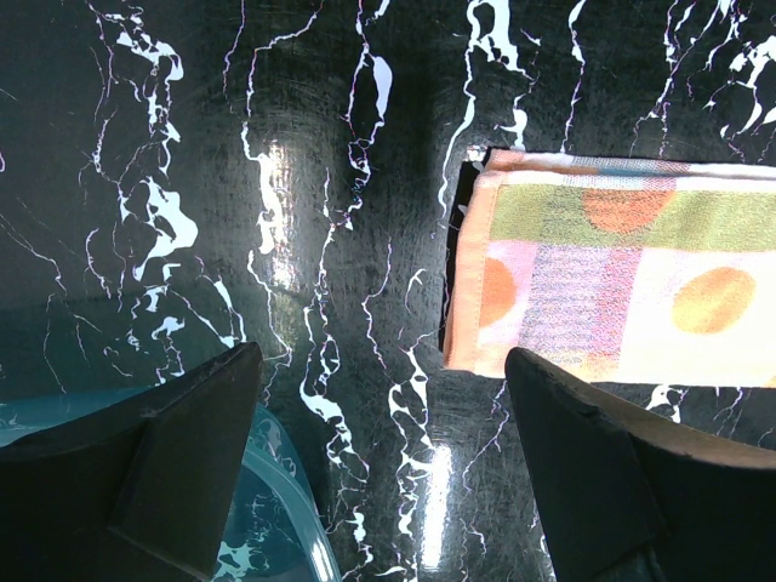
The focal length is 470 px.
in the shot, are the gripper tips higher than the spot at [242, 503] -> yes
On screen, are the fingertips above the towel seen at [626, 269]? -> no
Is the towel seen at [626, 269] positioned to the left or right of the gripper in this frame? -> right
